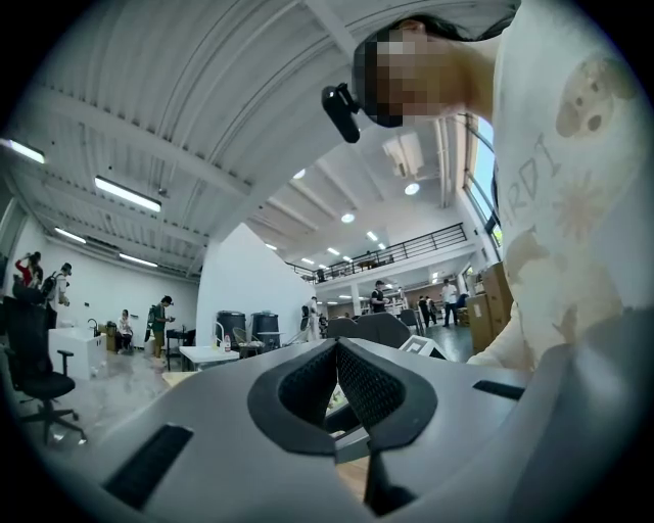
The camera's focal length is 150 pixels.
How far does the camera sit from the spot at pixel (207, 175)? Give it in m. 1.48m.
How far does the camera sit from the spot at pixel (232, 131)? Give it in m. 1.22m.
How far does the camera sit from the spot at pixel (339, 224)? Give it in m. 8.39m.
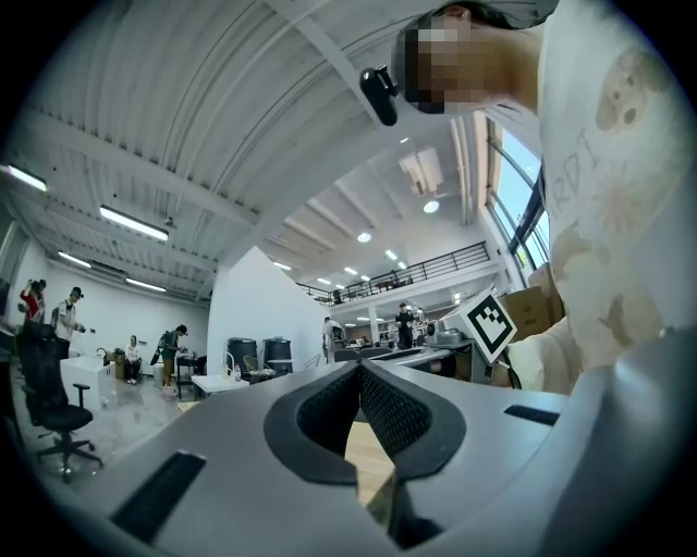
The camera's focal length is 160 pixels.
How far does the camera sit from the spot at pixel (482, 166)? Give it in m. 3.21m.
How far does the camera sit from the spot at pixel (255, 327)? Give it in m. 3.39m.
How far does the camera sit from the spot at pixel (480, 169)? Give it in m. 3.30m.
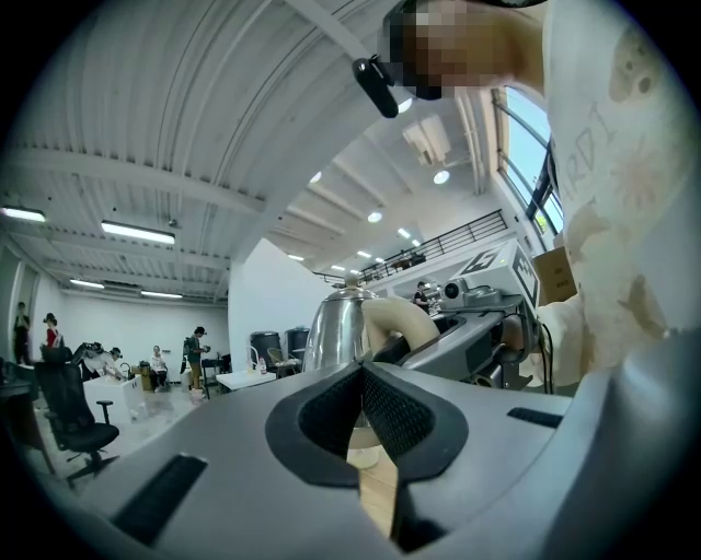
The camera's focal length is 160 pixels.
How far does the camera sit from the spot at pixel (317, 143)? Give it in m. 1.35m.
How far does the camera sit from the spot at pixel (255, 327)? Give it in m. 2.99m.
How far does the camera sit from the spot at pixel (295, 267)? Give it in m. 4.75m.
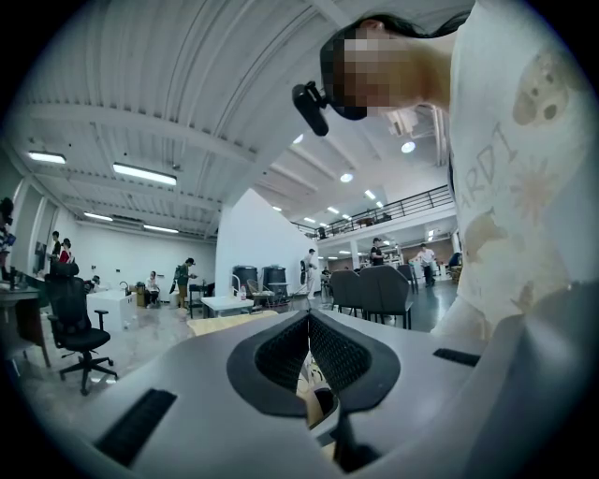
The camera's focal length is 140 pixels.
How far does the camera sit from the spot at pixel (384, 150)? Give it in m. 5.27m.
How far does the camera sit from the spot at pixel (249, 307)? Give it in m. 1.64m.
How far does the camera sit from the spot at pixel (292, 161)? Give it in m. 6.19m.
